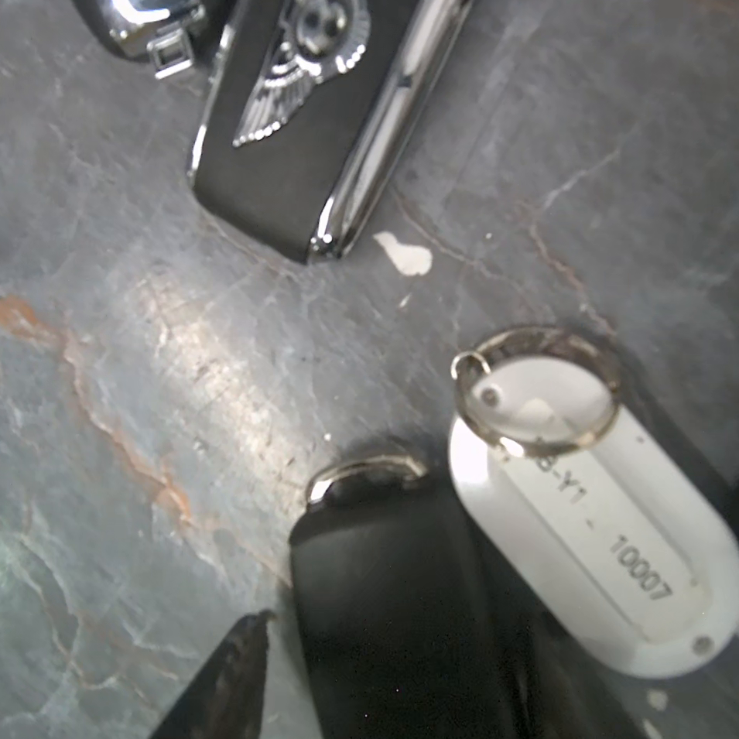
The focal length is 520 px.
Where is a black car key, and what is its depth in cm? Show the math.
Location: (403, 654)
Opposite edges: (304, 658), (491, 618)
Apparent size = √((491 − 304)² + (658 − 618)²) = 191 px
Actual size ≈ 3.2 cm
Depth = focal length × actual size ÷ apparent size = 520 × 3.2 ÷ 191 = 8.7 cm
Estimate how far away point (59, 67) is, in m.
0.107
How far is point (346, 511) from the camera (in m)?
0.088
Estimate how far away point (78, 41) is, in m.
0.106
